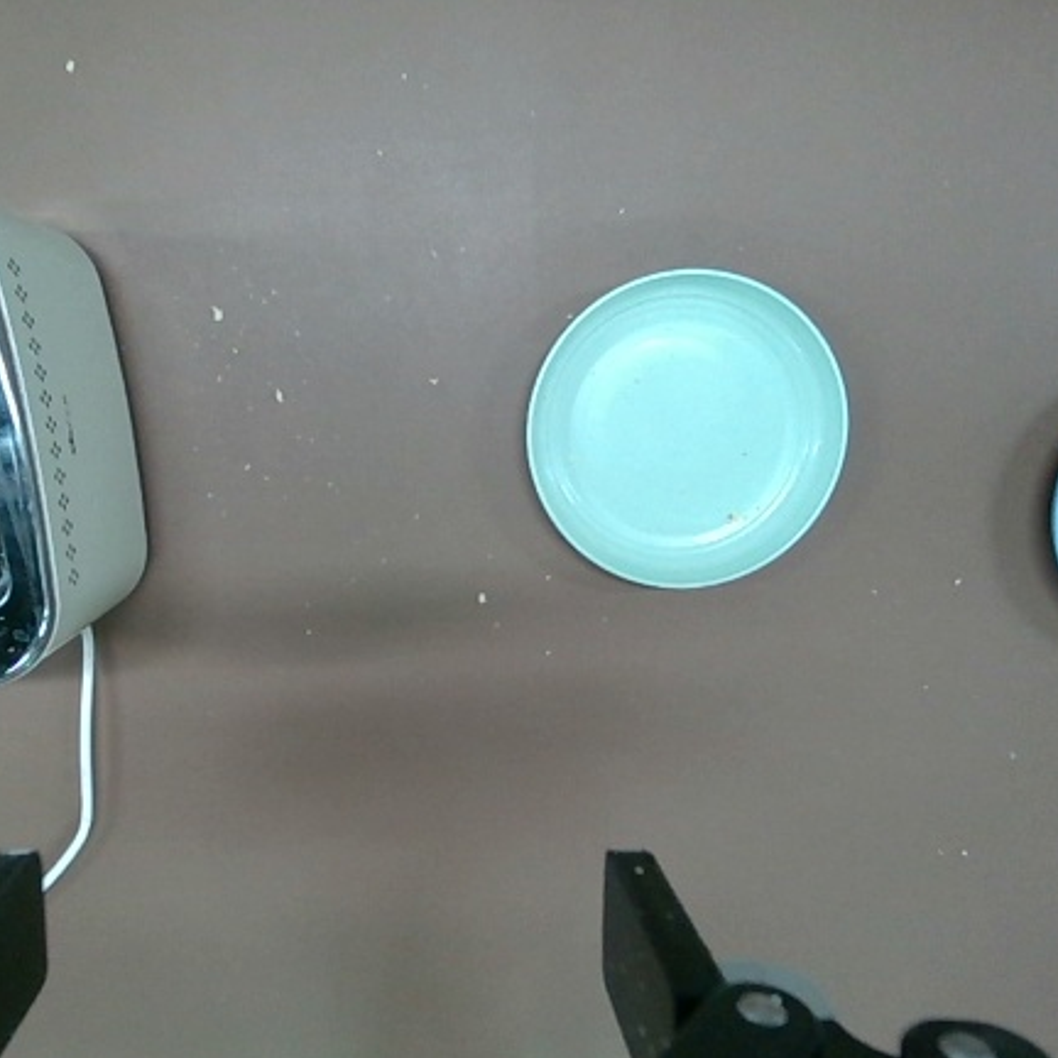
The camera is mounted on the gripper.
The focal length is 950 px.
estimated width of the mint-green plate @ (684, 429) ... 7.9 inches.
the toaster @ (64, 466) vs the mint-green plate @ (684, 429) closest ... The toaster.
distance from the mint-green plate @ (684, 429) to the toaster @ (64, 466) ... 14.7 inches.
